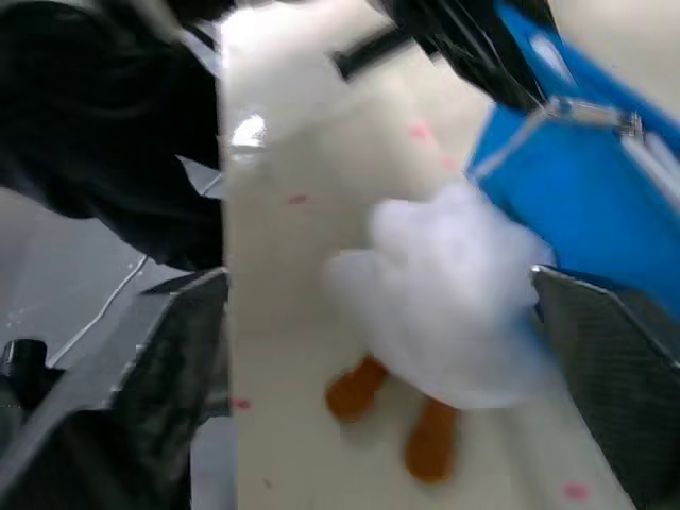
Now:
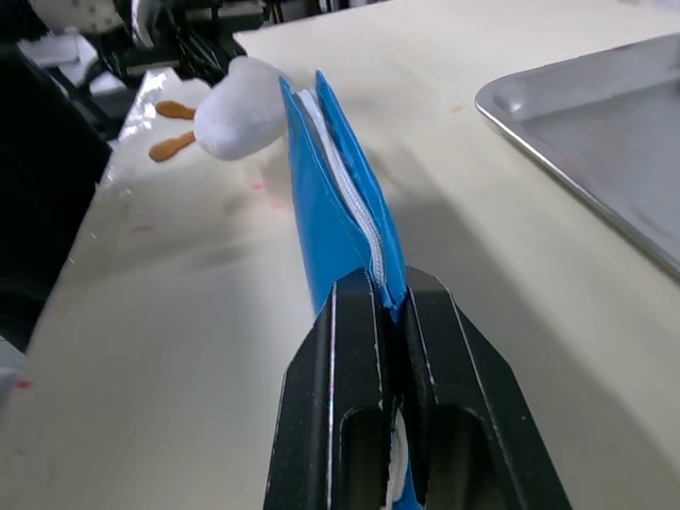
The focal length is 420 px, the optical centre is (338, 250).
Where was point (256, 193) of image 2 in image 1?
[419, 141]
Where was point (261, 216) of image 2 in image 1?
[441, 180]
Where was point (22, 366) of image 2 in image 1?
[233, 380]
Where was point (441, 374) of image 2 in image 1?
on the gripper
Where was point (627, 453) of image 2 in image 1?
out of view
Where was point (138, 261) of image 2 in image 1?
[308, 248]
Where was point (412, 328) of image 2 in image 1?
on the gripper
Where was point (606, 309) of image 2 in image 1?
out of view
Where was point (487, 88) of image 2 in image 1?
out of view
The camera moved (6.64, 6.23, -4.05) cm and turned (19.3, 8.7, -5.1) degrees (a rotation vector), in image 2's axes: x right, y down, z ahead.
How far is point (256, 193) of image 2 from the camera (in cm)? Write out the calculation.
Same point in image 1: (419, 141)
Lens distortion: small
Without the rotation = (419, 141) rotated by (-19.3, -8.7, 5.1) degrees = (355, 290)
Shift in x = 355 - 256 = 99 px
Pixels from centre = 355 - 338 = 17 px
Depth = (focal length · move right - pixels from centre · move ahead) / shift = (420 · 6.64 - 17 · (-4.05)) / 99 = (2788.8 - (-68.85)) / 99 = 2857.65 / 99 = 28.9 cm
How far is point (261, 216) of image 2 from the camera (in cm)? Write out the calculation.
Same point in image 1: (441, 180)
Lens distortion: small
Without the rotation = (441, 180) rotated by (-19.3, -8.7, 5.1) degrees = (374, 329)
Shift in x = 374 - 261 = 113 px
Pixels from centre = 374 - 338 = 36 px
Depth = (focal length · move right - pixels from centre · move ahead) / shift = (420 · 6.64 - 36 · (-4.05)) / 113 = (2788.8 - (-145.8)) / 113 = 2934.6 / 113 = 26.0 cm
